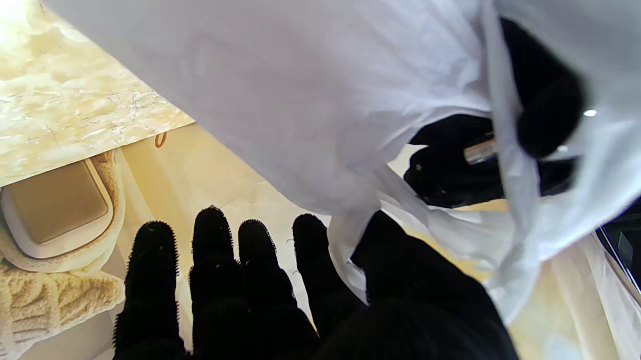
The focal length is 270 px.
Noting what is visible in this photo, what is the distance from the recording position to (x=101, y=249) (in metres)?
0.336

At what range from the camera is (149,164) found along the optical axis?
40.2cm

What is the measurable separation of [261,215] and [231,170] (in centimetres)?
9.0

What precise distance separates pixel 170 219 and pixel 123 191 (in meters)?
0.072

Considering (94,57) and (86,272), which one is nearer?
(94,57)

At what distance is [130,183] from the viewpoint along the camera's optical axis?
381 millimetres

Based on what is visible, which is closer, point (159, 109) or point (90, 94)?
point (90, 94)

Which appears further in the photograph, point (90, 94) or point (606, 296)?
point (606, 296)

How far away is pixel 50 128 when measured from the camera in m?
0.286

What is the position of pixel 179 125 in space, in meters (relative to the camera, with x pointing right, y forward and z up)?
(-0.207, 0.438, 0.085)

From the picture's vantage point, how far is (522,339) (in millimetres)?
539

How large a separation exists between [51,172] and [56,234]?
0.088m

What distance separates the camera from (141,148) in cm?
40.8

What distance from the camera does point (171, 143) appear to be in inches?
16.91

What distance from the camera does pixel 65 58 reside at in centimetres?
22.1

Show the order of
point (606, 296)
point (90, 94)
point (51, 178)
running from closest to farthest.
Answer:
point (90, 94), point (51, 178), point (606, 296)

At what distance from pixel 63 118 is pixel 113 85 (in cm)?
6.5

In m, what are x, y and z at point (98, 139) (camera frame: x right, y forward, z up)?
(-0.272, 0.353, 0.051)

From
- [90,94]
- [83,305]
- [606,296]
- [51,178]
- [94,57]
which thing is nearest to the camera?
[94,57]

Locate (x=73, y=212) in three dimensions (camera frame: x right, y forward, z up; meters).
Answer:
(-0.295, 0.342, -0.043)

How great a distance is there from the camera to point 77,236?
1.087ft

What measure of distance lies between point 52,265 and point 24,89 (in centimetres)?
20.4

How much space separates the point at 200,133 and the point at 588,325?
3.123ft
